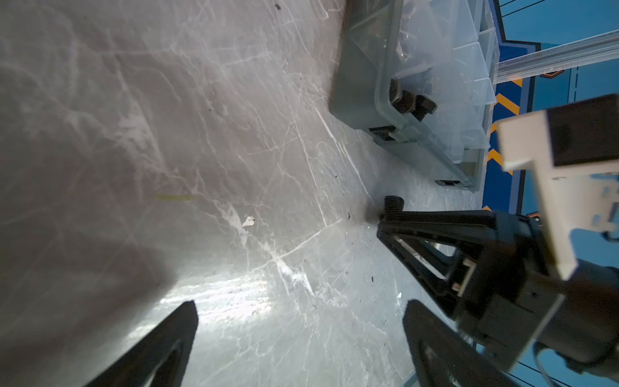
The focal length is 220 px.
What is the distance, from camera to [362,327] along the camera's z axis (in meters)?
0.230

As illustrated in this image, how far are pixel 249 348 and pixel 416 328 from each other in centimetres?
10.5

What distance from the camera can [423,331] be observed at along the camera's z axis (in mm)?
82

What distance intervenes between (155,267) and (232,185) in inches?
2.05

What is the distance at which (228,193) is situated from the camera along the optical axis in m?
0.123

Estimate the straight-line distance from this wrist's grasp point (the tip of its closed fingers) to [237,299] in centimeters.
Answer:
5.5

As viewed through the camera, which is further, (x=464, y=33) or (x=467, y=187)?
(x=467, y=187)

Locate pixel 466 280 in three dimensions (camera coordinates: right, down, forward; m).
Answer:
(0.118, 0.061, 0.155)

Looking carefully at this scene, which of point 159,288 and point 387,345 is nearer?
point 159,288

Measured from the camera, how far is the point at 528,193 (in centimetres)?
59.9

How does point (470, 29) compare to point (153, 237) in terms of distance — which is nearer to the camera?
point (153, 237)

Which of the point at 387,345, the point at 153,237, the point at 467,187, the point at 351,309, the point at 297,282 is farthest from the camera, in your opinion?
the point at 467,187

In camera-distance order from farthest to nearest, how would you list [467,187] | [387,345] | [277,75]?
1. [467,187]
2. [387,345]
3. [277,75]

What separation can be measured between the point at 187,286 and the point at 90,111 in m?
0.084

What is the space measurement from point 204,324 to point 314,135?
13.2 cm

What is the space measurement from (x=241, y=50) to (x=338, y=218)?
135 millimetres

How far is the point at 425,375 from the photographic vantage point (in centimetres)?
8.1

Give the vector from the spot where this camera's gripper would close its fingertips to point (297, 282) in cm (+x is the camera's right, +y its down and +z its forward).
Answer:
(-0.3, 1.5, 6.9)

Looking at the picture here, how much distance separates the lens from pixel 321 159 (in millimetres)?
170

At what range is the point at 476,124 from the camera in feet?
0.866

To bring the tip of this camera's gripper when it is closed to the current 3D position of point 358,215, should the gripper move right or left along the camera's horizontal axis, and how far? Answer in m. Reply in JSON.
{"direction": "right", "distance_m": 0.055}

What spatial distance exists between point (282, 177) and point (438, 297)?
0.507ft

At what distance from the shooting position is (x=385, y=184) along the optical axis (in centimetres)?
23.9

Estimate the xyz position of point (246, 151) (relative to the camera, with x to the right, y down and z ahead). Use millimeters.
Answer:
(-32, -21, 129)

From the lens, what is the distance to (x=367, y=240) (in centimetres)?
22.4

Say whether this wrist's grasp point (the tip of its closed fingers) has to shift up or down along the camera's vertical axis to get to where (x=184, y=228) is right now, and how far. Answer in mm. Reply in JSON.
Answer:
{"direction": "up", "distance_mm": 33}

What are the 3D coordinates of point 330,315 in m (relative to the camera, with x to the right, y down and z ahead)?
(0.026, 0.105, 0.193)
